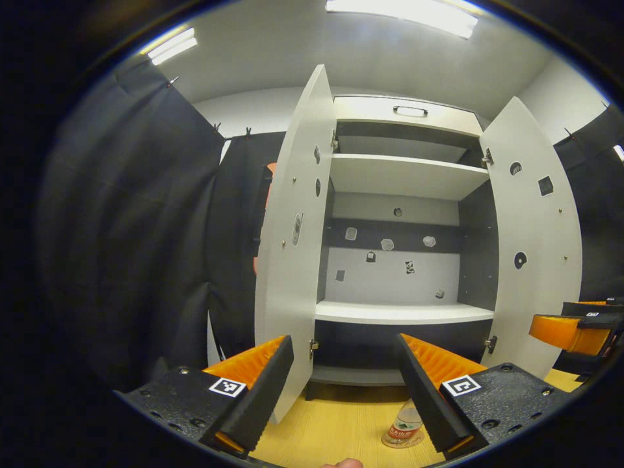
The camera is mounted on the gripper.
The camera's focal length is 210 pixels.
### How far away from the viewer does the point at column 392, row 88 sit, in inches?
51.2in

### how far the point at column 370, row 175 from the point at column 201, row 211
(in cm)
80.9cm

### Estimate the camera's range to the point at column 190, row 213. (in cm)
86.0cm

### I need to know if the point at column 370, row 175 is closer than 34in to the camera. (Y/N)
Y

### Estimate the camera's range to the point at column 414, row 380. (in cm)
8.0cm

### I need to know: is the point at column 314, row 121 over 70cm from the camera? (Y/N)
N

